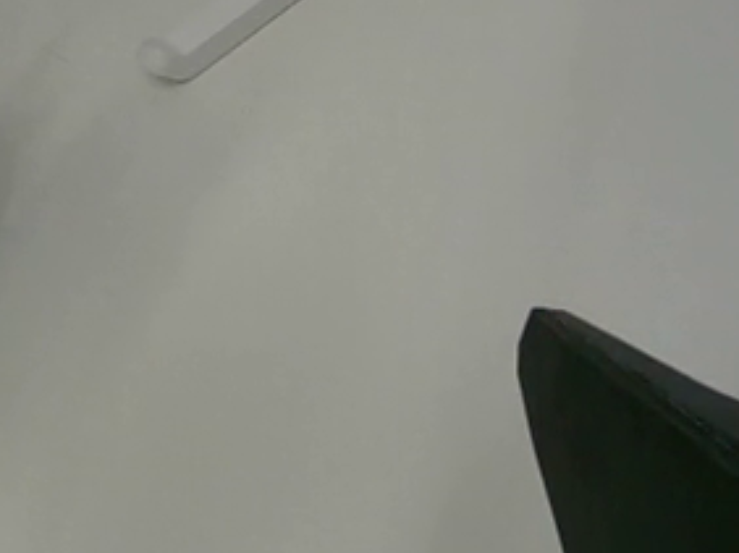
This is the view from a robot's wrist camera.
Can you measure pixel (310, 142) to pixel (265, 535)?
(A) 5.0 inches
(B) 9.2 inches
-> (B) 9.2 inches
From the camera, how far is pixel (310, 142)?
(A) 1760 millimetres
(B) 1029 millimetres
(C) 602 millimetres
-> (C) 602 millimetres
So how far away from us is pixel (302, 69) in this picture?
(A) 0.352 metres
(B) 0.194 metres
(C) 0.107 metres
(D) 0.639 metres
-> (D) 0.639 metres
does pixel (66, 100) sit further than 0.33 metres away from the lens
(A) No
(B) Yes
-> (B) Yes
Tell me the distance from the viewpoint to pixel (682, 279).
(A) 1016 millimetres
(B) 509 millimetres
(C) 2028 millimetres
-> (B) 509 millimetres
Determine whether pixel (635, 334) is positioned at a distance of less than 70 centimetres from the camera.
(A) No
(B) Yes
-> (B) Yes
